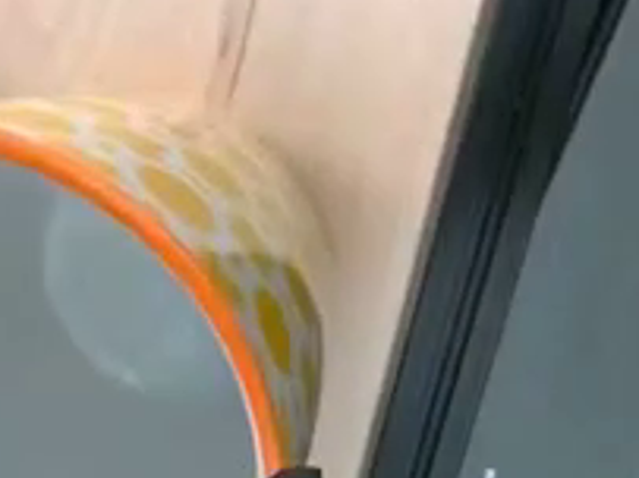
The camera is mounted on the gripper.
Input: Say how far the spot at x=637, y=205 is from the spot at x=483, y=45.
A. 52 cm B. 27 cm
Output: A
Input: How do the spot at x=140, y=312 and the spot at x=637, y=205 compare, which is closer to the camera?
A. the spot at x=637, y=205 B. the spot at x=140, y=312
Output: B
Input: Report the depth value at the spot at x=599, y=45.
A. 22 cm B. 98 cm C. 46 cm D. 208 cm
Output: A
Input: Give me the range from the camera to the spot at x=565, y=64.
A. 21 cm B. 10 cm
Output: A
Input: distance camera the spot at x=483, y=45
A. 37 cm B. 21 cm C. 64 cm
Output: B
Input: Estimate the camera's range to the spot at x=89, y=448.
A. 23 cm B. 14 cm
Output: A
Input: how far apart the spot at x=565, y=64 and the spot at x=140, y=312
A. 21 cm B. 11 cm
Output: B
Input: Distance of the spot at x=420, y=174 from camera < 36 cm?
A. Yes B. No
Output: A
